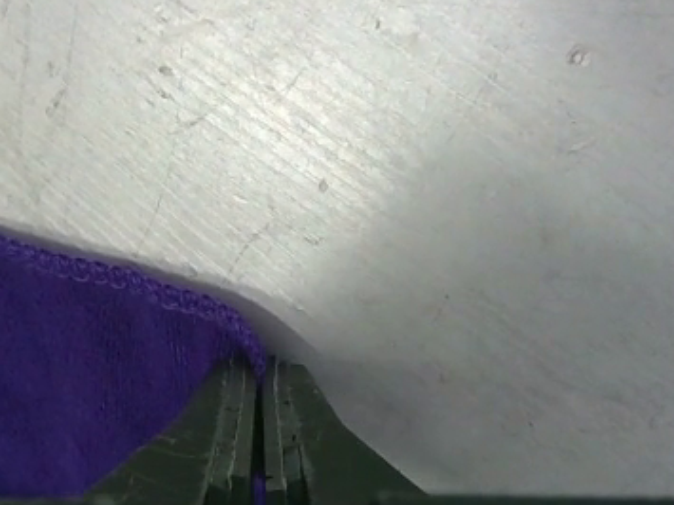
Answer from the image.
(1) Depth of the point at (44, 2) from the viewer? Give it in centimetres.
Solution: about 14.3 centimetres
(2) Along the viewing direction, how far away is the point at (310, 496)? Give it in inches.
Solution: about 3.0 inches
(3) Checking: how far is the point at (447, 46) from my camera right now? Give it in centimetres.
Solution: about 12.1 centimetres
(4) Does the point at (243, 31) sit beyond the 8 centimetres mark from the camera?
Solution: yes
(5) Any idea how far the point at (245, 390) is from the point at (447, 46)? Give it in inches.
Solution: about 2.5 inches
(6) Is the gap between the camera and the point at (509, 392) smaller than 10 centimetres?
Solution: no
